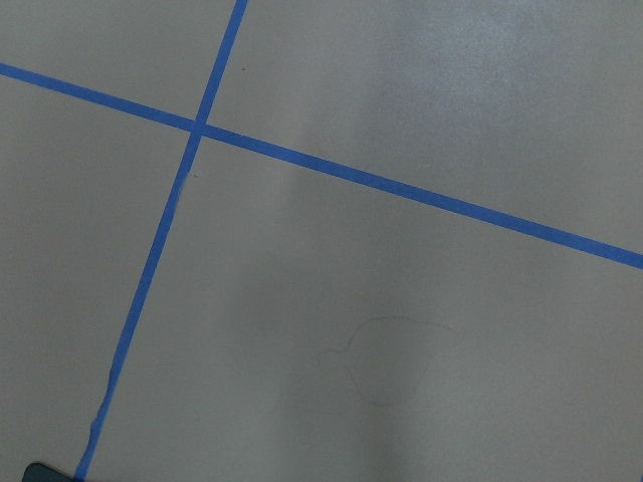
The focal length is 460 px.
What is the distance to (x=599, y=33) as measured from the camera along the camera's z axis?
346mm

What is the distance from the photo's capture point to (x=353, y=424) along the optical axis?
35.7 centimetres

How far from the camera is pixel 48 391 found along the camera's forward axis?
38.9 centimetres

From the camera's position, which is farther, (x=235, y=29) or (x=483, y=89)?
(x=235, y=29)

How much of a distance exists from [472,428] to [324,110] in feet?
0.882

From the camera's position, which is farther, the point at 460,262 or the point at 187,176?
the point at 187,176

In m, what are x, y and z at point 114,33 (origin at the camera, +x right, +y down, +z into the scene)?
(-0.179, -0.177, 0.397)

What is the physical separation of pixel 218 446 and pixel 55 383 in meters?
0.149

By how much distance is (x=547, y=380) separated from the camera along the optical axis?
340 millimetres

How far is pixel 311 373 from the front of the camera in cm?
36.2

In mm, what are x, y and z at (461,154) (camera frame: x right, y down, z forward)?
(107, -65, 355)

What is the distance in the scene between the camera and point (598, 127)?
343 millimetres

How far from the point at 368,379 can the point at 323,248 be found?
0.107m

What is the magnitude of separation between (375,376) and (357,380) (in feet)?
0.047

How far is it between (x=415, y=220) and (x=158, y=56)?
255 mm

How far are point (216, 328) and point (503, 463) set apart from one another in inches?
9.46

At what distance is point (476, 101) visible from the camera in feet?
1.166

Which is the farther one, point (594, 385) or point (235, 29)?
point (235, 29)

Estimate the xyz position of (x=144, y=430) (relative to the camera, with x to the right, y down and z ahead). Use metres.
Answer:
(-0.145, 0.156, 0.377)

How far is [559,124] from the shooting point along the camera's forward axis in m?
0.347

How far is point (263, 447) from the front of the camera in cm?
36.4
